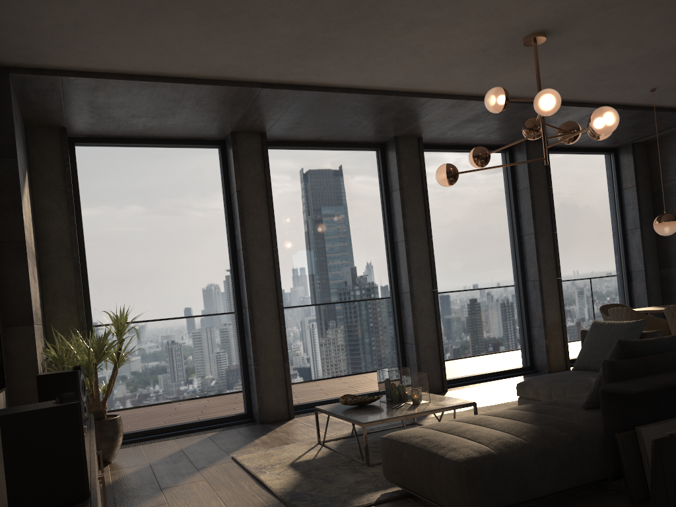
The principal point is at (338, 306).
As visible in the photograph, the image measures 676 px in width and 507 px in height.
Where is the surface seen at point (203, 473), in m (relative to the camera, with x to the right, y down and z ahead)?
(-0.98, 1.22, 4.27)

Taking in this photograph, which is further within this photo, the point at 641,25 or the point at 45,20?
the point at 641,25

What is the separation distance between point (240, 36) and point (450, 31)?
154 centimetres

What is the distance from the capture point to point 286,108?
17.9 ft

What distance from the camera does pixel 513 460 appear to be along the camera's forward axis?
2798 mm

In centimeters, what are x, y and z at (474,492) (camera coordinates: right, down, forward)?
(63, 86, 270)

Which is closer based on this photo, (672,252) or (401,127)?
(401,127)

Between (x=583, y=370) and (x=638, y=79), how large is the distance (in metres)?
3.07

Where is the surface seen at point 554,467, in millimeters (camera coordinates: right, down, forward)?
(1067, 791, 2867)

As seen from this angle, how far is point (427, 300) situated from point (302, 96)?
9.16ft

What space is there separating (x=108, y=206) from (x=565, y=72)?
4.53 metres

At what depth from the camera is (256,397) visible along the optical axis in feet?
19.6

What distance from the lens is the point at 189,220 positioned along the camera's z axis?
239 inches

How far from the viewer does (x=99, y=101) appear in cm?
483

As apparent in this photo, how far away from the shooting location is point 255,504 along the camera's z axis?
3.44 metres

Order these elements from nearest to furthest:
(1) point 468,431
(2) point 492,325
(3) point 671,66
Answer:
(1) point 468,431 < (3) point 671,66 < (2) point 492,325

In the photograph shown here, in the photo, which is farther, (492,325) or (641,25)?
(492,325)

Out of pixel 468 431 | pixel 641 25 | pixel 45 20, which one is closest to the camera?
pixel 468 431

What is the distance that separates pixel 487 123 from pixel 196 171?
326 cm

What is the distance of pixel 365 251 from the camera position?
6.85 m

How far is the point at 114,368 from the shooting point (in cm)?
492

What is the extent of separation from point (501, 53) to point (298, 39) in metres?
1.74

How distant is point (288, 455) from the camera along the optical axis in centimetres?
444
